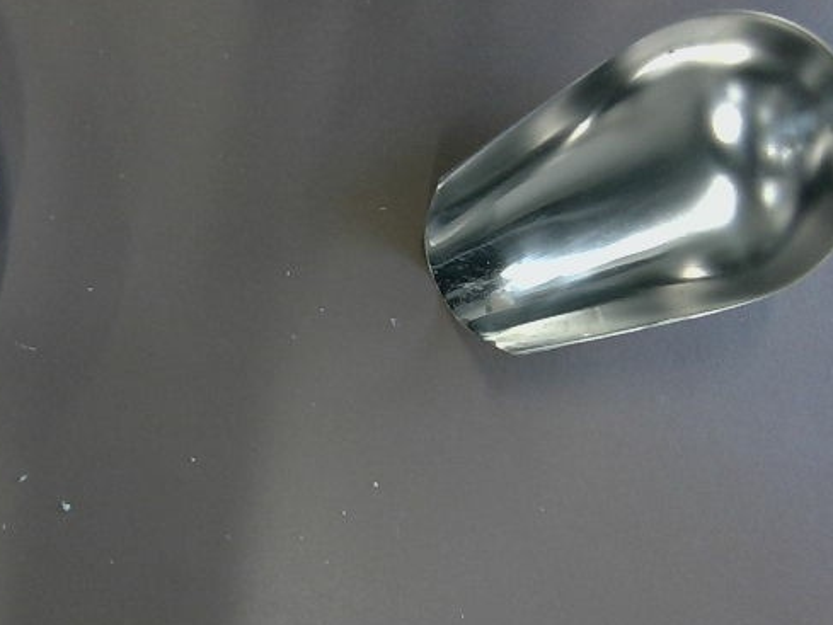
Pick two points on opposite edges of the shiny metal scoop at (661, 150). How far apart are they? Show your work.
True size ≈ 9.8 cm
Edge pixels: (627, 47), (715, 311)
Size in pixels = √((715 − 627)² + (311 − 47)²) = 278 px
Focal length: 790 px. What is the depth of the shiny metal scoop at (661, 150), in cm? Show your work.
Depth = focal length × true size ÷ size in pixels = 790 × 9.8 ÷ 278 = 27.8 cm
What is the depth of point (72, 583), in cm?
30.2
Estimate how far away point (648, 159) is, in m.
0.277
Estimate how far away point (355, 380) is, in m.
0.301
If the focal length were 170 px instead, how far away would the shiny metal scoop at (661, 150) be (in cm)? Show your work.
Depth = focal length × true size ÷ size in pixels = 170 × 9.8 ÷ 278 = 6.0 cm
